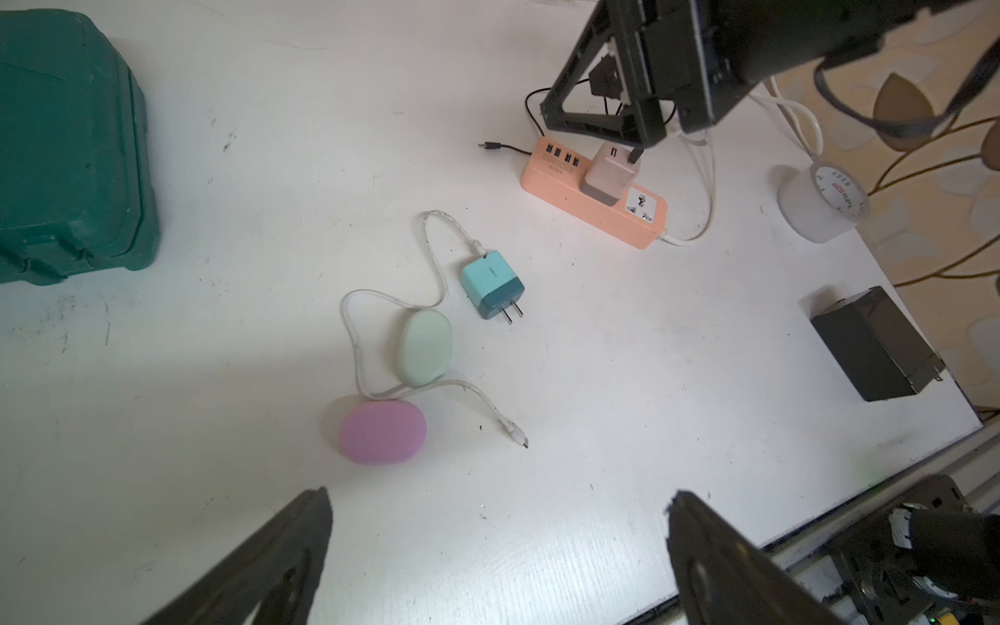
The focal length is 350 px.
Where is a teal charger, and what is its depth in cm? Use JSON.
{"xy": [492, 287], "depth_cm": 29.7}
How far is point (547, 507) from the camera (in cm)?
27.0
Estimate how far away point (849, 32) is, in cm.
14.5
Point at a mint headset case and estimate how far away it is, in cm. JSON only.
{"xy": [424, 347], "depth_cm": 26.7}
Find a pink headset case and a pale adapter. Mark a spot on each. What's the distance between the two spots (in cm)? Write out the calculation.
Pink headset case: pixel (383, 432), depth ~ 23.9 cm
Pale adapter: pixel (611, 173), depth ~ 32.3 cm
Difference across the image ~ 27.0 cm
Depth difference = 32.3 - 23.9 = 8.4 cm
Distance = sqrt(difference across the image**2 + depth difference**2) = sqrt(27.0**2 + 8.4**2) = 28.3 cm
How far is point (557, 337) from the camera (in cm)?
32.4
